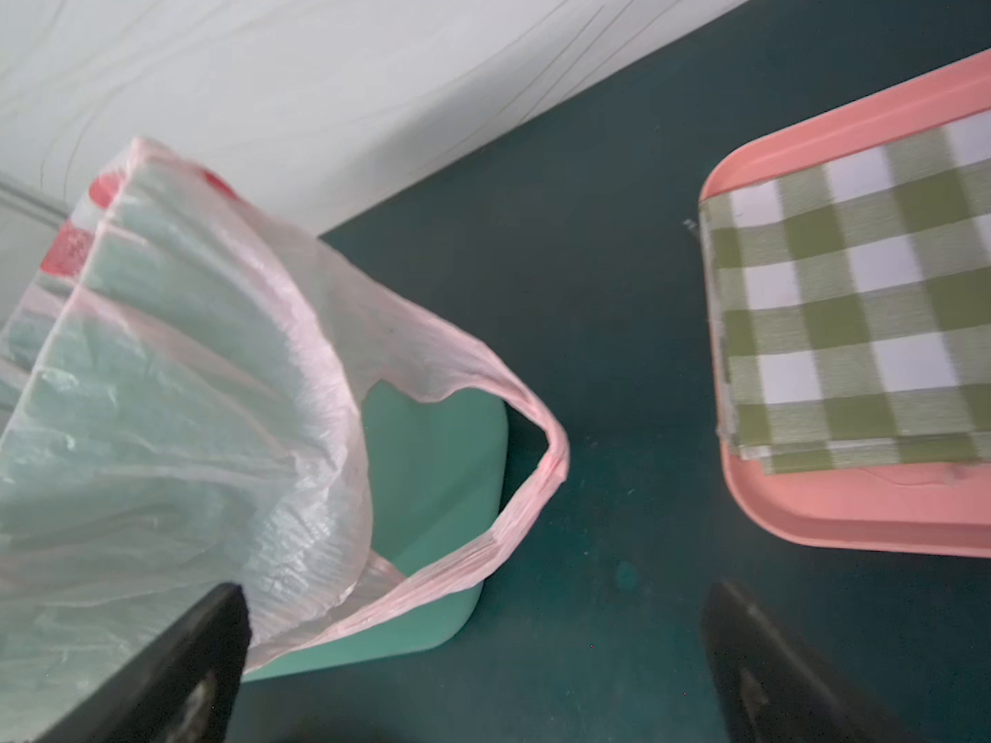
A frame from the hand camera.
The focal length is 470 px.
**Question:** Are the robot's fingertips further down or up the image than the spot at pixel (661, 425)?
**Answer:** down

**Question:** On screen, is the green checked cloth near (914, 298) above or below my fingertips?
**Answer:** above

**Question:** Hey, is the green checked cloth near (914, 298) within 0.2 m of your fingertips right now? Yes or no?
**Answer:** no

